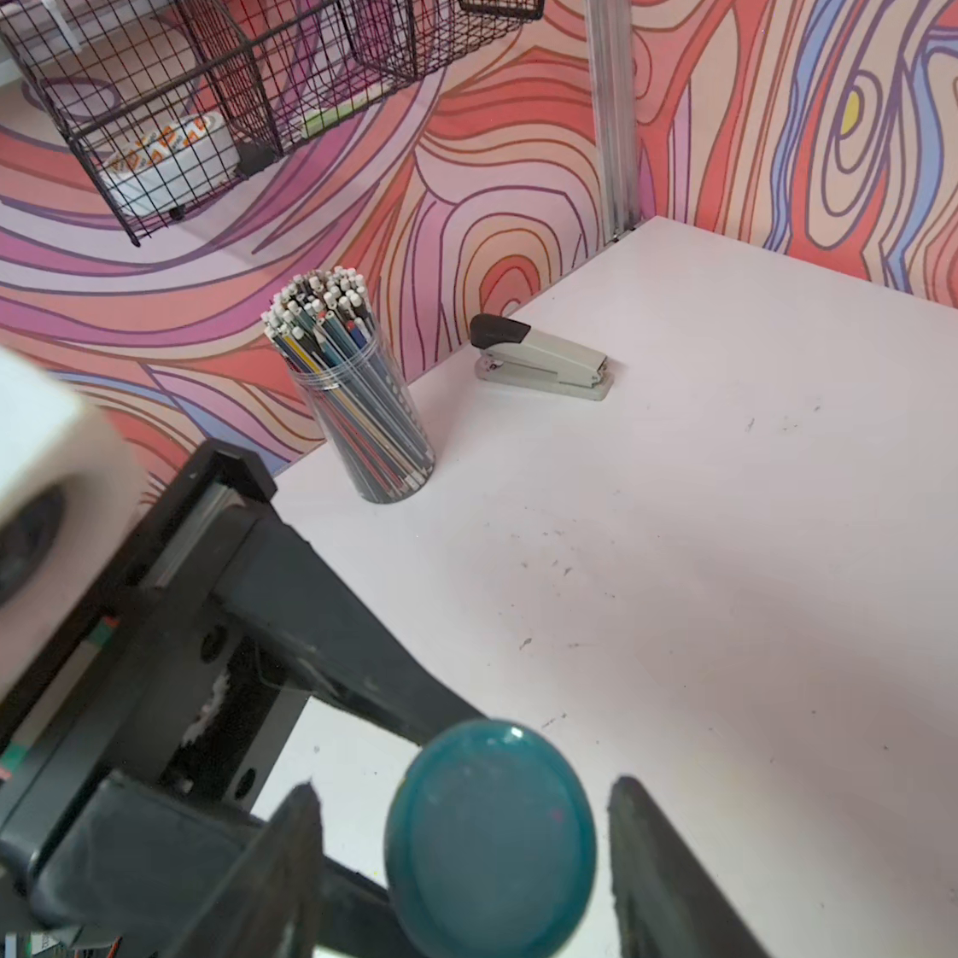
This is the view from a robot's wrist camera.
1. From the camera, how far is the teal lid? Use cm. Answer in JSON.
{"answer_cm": 8.8}
